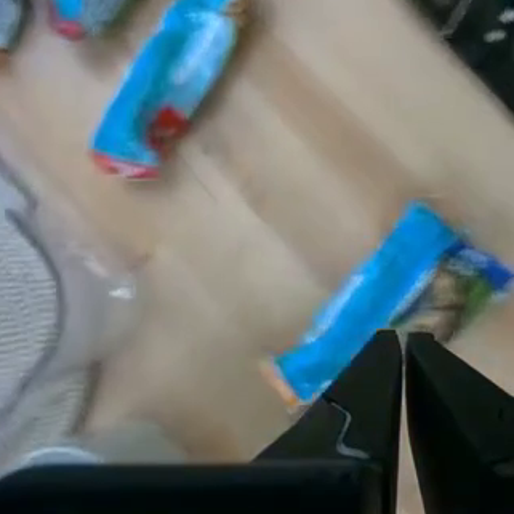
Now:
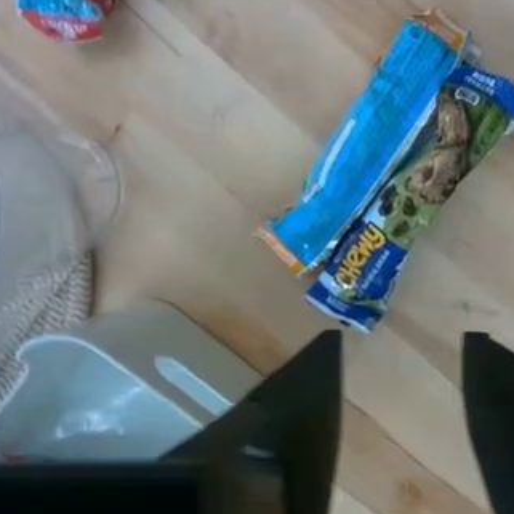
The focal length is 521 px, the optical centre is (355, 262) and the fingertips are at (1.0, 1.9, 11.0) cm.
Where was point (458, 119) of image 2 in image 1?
[452, 286]
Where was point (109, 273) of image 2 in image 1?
[107, 385]
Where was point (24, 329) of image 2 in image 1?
[13, 435]
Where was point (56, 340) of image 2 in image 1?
[65, 453]
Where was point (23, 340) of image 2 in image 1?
[7, 446]
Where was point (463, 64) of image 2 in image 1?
[458, 241]
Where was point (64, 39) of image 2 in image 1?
[120, 175]
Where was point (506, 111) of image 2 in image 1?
[493, 283]
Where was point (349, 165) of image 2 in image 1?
[356, 313]
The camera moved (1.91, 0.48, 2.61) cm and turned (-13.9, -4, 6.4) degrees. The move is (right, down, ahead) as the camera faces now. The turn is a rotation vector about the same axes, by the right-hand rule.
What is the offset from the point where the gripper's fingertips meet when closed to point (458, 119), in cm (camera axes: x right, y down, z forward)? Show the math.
Same point in image 1: (452, 286)
Lens distortion: small
Without the rotation = (452, 286) rotated by (13.9, 4, -6.4) degrees = (488, 144)
Parallax in x = 488 - 458 = 30 px
Pixels from centre = 488 - 355 = 133 px
Depth = (focal length * move right - pixels from centre * move ahead) / parallax = (521 * 1.91 - 133 * 2.61) / 30 = (995.11 - 347.13) / 30 = 647.98 / 30 = 21.6 cm
Right of the camera = (x - centre x) * depth / focal length = (458 - 355) * 21.6 / 521 = 4.3 cm
Down from the camera = (y - centre y) * depth / focal length = (119 - 262) * 21.6 / 521 = -5.9 cm
From the fingertips = (right, down, depth) - fingertips = (4.3, -5.9, 21.6) - (1.0, 1.9, 11.0) = (3.3, -7.8, 10.6) cm
Is that point where the fingertips would close? no
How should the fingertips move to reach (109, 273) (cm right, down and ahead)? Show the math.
Same point in image 1: (107, 385)
Lens distortion: small
Without the rotation = (107, 385) rotated by (13.9, 4, -6.4) degrees = (165, 278)
Parallax in x = 165 - 109 = 56 px
Pixels from centre = 165 - 355 = -190 px
Depth = (focal length * move right - pixels from centre * move ahead) / parallax = (521 * 1.91 - (-190) * 2.61) / 56 = (995.11 - (-495.9)) / 56 = 1491.01 / 56 = 26.6 cm
Right of the camera = (x - centre x) * depth / focal length = (109 - 355) * 26.6 / 521 = -12.6 cm
Down from the camera = (y - centre y) * depth / focal length = (273 - 262) * 26.6 / 521 = 0.6 cm
From the fingertips = (right, down, depth) - fingertips = (-12.6, 0.6, 26.6) - (1.0, 1.9, 11.0) = (-13.6, -1.3, 15.6) cm
Is that point where the fingertips would close? no
